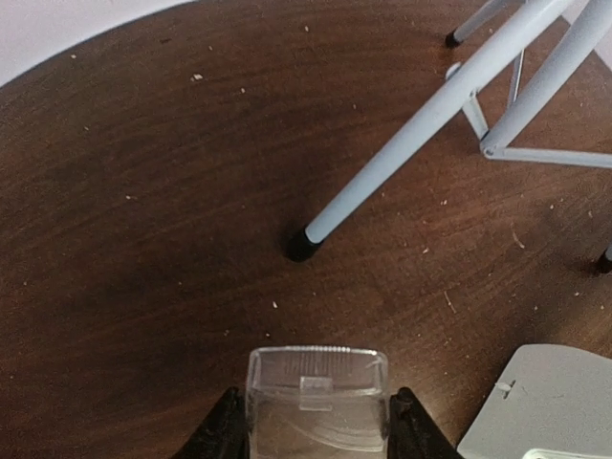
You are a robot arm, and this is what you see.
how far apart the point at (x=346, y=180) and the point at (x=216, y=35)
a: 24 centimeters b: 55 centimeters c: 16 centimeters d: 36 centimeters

a

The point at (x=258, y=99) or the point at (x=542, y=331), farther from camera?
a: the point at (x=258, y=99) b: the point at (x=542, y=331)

a

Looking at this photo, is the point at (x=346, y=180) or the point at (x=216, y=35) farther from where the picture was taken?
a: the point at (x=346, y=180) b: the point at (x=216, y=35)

b

